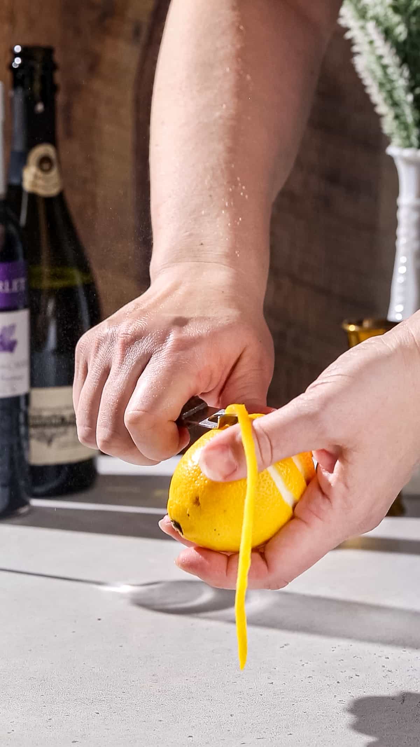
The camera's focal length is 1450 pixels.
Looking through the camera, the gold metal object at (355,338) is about 1006 millimeters away.
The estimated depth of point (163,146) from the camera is 863 millimeters.
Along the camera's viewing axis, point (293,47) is 902 millimeters out.
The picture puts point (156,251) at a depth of 848 millimeters.
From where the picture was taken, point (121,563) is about 931 millimeters away.
